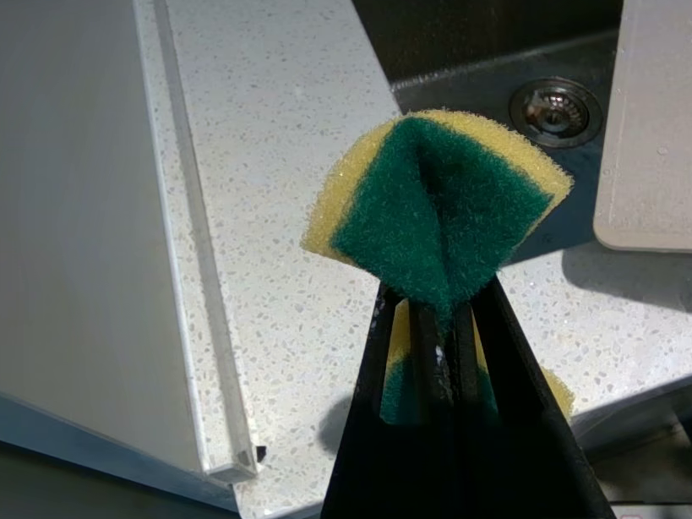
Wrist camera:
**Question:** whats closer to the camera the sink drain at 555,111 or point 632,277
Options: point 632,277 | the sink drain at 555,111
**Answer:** point 632,277

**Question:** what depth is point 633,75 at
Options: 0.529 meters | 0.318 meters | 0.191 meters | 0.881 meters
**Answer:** 0.318 meters

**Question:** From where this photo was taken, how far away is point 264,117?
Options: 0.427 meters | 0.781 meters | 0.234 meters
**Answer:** 0.427 meters

